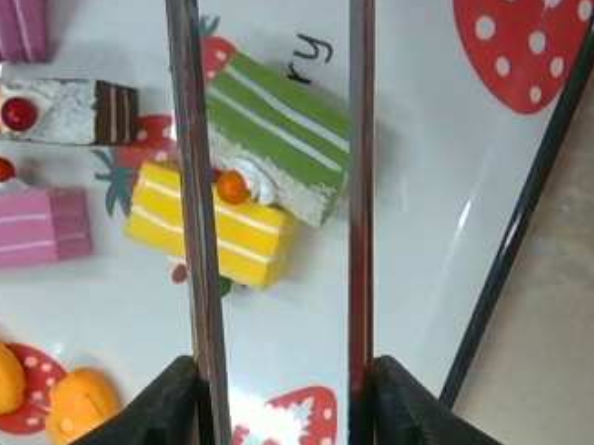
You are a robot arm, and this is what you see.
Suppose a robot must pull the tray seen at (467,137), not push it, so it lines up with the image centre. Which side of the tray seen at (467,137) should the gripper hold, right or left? left
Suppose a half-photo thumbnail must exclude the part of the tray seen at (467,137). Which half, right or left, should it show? left
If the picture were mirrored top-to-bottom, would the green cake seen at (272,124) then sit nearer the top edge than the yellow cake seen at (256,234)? no
